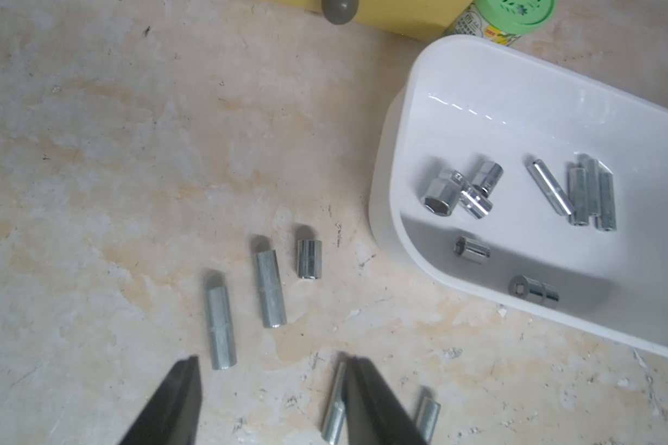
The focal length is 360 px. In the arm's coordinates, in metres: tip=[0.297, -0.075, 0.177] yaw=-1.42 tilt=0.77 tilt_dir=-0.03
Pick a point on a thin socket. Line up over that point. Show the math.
Thin socket: pixel (271, 298)
Going straight down, the gripper lands at: (240, 318)
Gap right in the image ≈ 0.020 m
Gap up in the image ≈ 0.012 m
Image right, in the arm's axes = (cos(yaw), sin(yaw)) = (cos(-1.42), sin(-1.42)) = (0.150, -0.989)
Image up, in the arm's axes = (-sin(yaw), cos(yaw)) = (0.989, 0.150)
Move = gap right × image right + gap up × image up = 0.020 × (0.150, -0.989) + 0.012 × (0.989, 0.150) = (0.015, -0.018) m
Goal = tip + move = (0.297, -0.075) + (0.015, -0.018) = (0.312, -0.093) m
Length of the move = √(0.015² + (-0.018)²) = 0.023 m
Lined up before moving (within 0.02 m)? 0.023 ≥ 0.02, so no
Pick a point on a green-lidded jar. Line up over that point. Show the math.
Green-lidded jar: pixel (514, 4)
Going straight down, the gripper lands at: (240, 318)
Gap right in the image ≈ 0.209 m
Gap up in the image ≈ 0.221 m
Image right, in the arm's axes = (cos(yaw), sin(yaw)) = (cos(-1.42), sin(-1.42)) = (0.150, -0.989)
Image up, in the arm's axes = (-sin(yaw), cos(yaw)) = (0.989, 0.150)
Move = gap right × image right + gap up × image up = 0.209 × (0.150, -0.989) + 0.221 × (0.989, 0.150) = (0.250, -0.174) m
Goal = tip + move = (0.297, -0.075) + (0.250, -0.174) = (0.547, -0.249) m
Length of the move = √(0.250² + (-0.174)²) = 0.305 m
Lined up before moving (within 0.02 m)? 0.305 ≥ 0.02, so no
